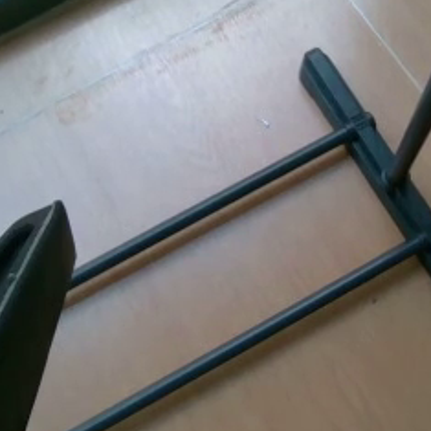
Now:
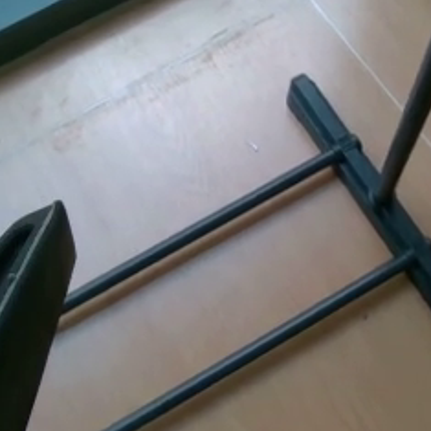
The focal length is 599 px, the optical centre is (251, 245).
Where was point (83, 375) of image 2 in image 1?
[87, 353]
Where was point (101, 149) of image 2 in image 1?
[108, 122]
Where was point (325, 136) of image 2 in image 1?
[338, 114]
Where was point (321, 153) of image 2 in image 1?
[334, 131]
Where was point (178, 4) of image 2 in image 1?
out of view
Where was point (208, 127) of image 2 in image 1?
[217, 101]
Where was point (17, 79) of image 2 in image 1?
[21, 47]
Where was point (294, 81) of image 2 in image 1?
[307, 55]
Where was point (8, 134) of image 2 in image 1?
[12, 105]
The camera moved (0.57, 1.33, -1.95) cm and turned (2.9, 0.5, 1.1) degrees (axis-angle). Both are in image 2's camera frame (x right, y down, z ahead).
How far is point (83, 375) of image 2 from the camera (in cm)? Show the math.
Match in image 1: (87, 353)
Lens distortion: small
Corrected for the turn = (87, 353) rotated by (-2.9, -0.5, -1.1) degrees = (82, 388)
Shift in y = 388 − 375 = 13 px
Pixels from centre = 388 − 245 = 143 px
Depth = (focal length × move down − pixels from centre × move ahead) ÷ shift = (599 × 1.33 − 143 × (-1.95)) ÷ 13 = (796.67 − (-278.85)) ÷ 13 = 1075.52 ÷ 13 = 82.7 cm
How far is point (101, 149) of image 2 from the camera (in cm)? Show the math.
Match in image 1: (108, 122)
Lens distortion: small
Corrected for the turn = (108, 122) rotated by (-2.9, -0.5, -1.1) degrees = (102, 156)
Shift in y = 156 − 149 = 7 px, too small to triangulate
Depth by eye ≈ 98.3 cm
